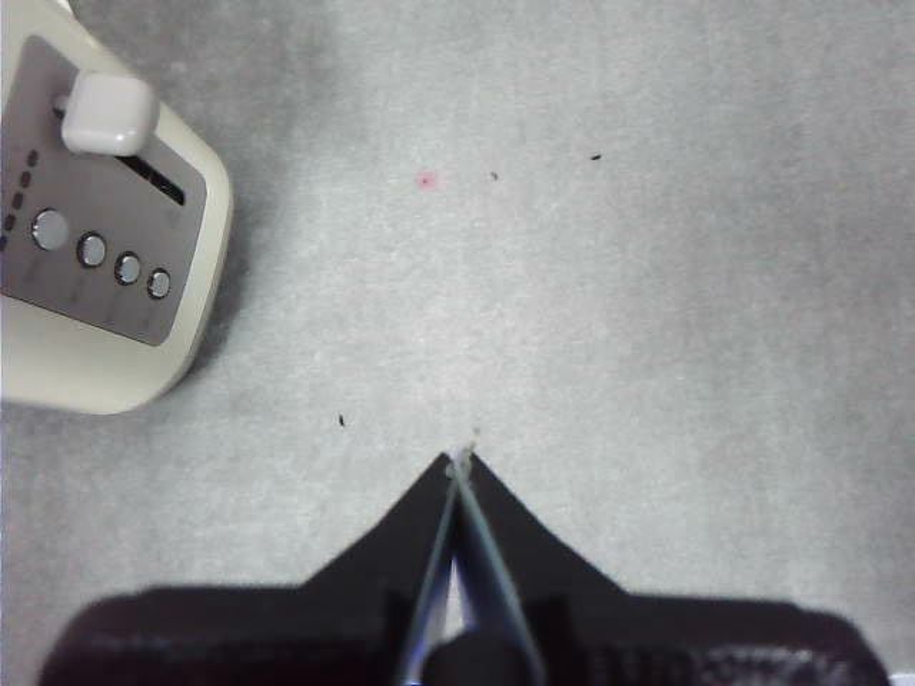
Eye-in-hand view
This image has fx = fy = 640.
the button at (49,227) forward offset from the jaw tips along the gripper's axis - 104 millimetres
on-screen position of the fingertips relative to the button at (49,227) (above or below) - below
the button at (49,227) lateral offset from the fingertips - left 142 millimetres
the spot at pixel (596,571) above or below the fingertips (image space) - below
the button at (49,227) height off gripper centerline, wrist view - up 29 millimetres
